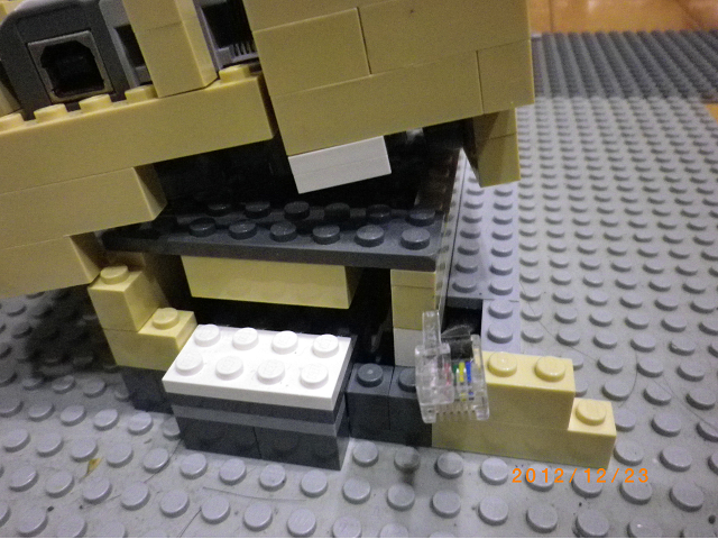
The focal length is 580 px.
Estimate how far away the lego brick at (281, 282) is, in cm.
11.5
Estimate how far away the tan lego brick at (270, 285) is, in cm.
11.5
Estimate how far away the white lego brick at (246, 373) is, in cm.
11.0
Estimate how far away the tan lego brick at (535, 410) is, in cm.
10.6
